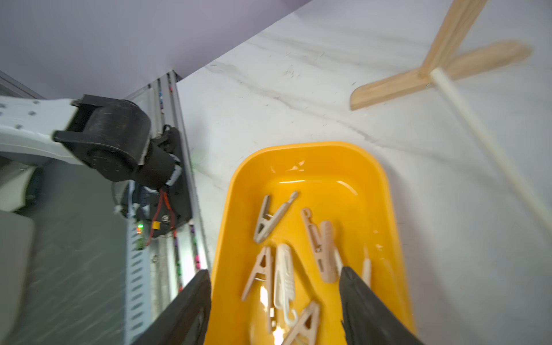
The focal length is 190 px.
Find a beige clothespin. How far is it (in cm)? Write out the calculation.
Location: (323, 246)
Endpoints: (311, 247), (333, 240)
Span in pixels = sqrt((333 - 311)^2 + (247 - 240)^2) = 23 px
Real span: about 2.5 cm
Distance from the camera = focal length * real span / span in pixels = 190 * 2.5 / 23 = 20.7 cm
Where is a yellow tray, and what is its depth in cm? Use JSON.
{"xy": [338, 178], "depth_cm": 24.7}
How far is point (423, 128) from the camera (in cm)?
25.7
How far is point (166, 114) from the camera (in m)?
0.441
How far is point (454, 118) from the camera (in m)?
0.250
